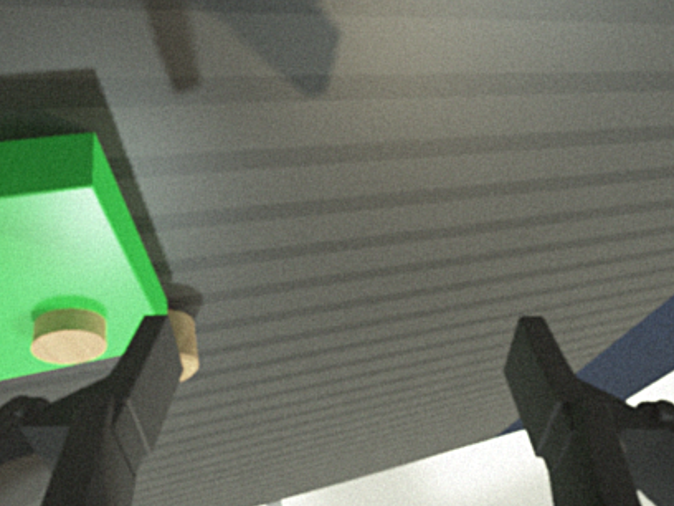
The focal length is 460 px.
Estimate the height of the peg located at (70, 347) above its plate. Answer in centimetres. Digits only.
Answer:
0.9
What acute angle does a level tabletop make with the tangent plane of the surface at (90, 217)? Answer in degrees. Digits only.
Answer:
0
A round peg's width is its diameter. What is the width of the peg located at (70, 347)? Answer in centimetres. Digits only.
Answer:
2.2
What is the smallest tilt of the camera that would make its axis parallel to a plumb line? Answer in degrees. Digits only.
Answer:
54
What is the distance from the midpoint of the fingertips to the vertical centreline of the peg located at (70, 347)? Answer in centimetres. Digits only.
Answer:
9.1
